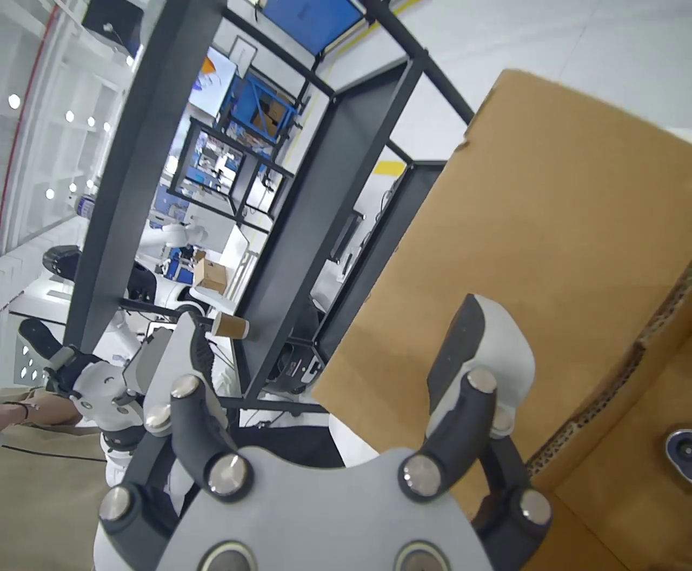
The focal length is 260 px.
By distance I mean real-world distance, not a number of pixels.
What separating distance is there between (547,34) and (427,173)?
3.138ft

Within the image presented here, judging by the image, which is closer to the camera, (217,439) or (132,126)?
(217,439)

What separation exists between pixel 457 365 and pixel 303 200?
2.109 feet

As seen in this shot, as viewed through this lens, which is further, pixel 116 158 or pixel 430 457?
pixel 116 158

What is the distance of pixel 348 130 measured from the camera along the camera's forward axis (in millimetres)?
569

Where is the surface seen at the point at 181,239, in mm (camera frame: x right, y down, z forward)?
(-680, -188, 1133)

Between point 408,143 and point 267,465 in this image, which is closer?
point 267,465

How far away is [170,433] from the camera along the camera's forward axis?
7.8 cm

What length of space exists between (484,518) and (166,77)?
1.708 feet

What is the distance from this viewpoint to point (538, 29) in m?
1.004

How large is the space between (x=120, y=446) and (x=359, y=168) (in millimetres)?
504

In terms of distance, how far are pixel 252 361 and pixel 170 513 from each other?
0.585m

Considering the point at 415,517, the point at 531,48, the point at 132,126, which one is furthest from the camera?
the point at 531,48

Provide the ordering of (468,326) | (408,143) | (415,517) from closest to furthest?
(415,517)
(468,326)
(408,143)

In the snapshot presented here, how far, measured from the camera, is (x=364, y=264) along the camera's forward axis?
901mm

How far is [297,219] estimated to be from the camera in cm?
66.1

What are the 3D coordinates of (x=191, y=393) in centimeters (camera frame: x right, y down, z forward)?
(-4.3, 3.2, 7.7)

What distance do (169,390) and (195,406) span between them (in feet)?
0.058

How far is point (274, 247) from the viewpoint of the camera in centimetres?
73.2

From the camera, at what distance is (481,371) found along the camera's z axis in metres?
0.070

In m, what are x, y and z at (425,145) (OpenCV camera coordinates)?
(0.464, -0.729, 1.361)

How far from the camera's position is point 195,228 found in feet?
4.082

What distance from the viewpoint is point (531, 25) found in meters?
1.036
